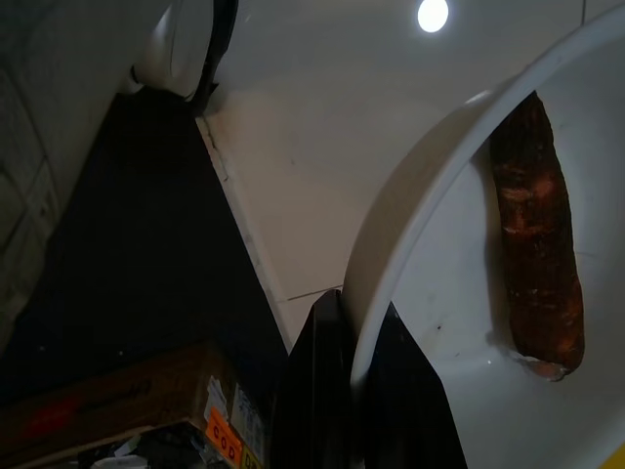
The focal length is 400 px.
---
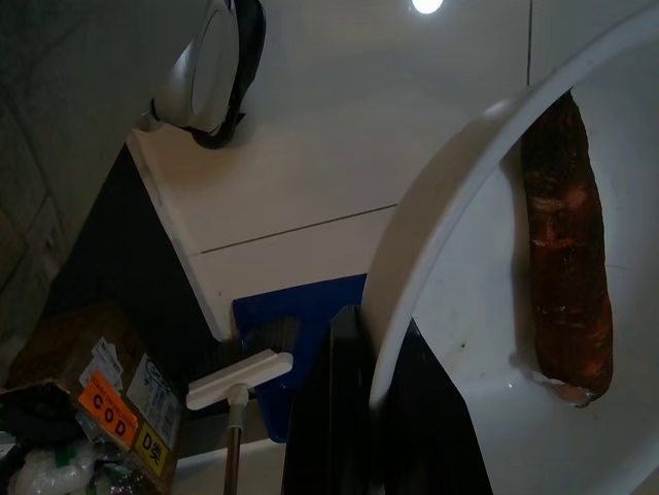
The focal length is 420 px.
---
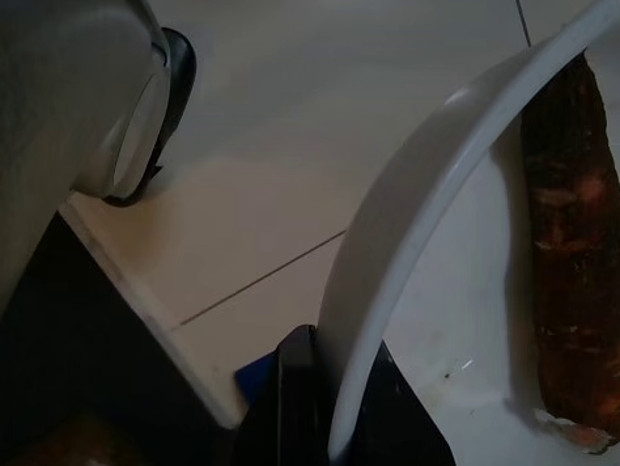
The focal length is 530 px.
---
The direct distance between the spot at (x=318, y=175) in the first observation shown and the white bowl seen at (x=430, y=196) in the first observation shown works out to 25.7 centimeters.
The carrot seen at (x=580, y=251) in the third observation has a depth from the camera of 12.2 centimeters.
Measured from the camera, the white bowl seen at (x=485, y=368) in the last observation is 14.1 centimeters away.
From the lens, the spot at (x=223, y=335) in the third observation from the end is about 38.5 centimeters away.
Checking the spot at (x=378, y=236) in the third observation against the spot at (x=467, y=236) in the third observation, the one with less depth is the spot at (x=378, y=236) in the third observation.
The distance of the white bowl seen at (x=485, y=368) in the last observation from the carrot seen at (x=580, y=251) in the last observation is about 4.0 centimeters.
